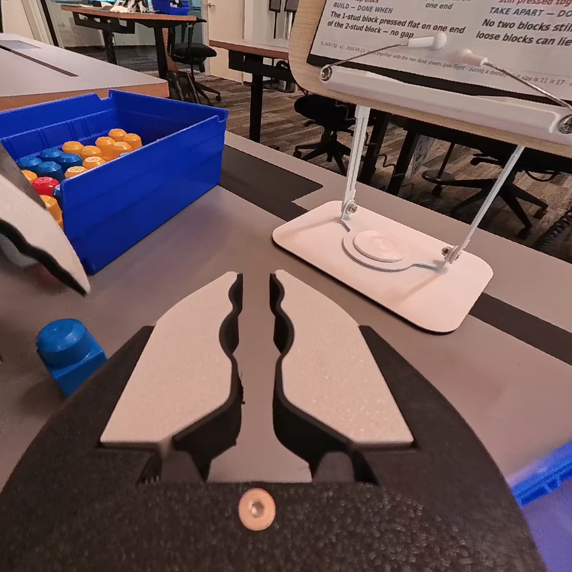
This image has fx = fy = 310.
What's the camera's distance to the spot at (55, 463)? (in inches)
about 2.1 in
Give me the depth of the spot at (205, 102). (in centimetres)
about 376.0 cm
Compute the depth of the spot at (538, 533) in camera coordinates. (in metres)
about 0.184 m
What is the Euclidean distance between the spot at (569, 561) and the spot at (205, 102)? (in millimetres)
about 4471 mm
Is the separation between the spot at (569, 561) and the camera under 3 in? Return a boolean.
false
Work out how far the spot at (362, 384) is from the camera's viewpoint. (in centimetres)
about 7.7 cm
